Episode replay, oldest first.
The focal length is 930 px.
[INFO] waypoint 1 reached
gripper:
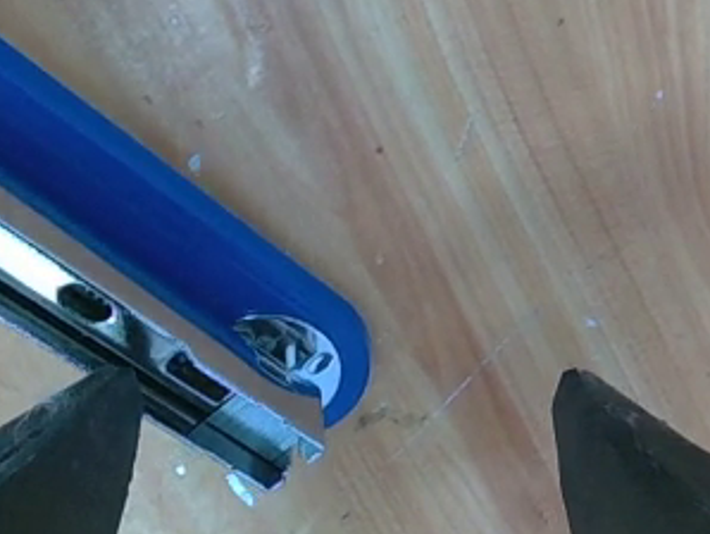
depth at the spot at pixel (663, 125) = 191 mm
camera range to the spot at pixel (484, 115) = 190 mm
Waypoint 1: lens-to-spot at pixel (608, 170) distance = 192 mm
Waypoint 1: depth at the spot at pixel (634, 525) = 104 mm
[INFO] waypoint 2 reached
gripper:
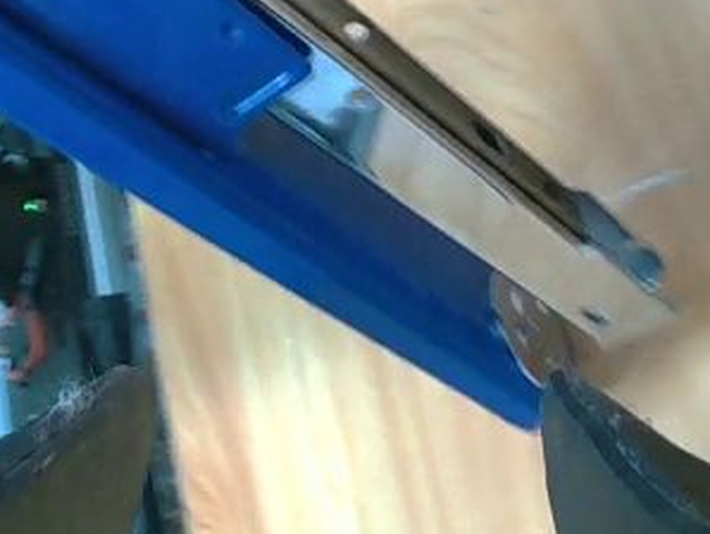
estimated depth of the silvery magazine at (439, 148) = 128 mm
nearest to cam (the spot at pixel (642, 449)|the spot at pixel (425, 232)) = the spot at pixel (642, 449)
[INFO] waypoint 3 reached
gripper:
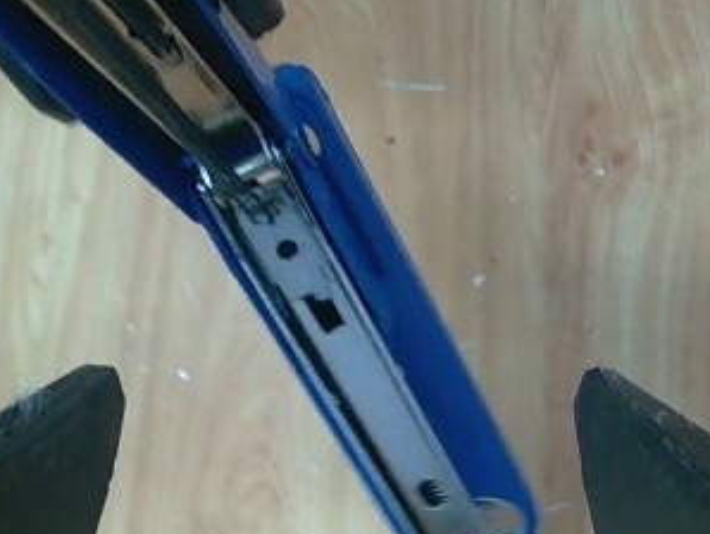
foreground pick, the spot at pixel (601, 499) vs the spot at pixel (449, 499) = the spot at pixel (601, 499)
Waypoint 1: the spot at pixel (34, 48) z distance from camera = 188 mm
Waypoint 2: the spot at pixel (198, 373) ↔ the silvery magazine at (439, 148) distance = 219 mm
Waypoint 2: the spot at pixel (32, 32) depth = 110 mm
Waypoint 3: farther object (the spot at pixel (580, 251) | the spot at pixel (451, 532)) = the spot at pixel (580, 251)
